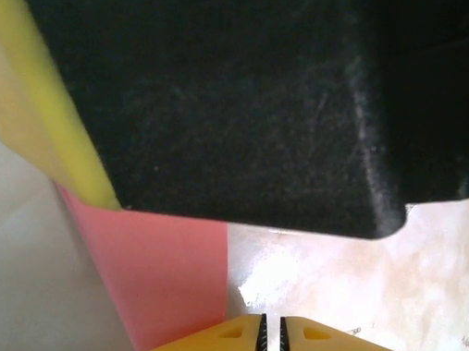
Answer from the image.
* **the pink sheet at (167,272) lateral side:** left
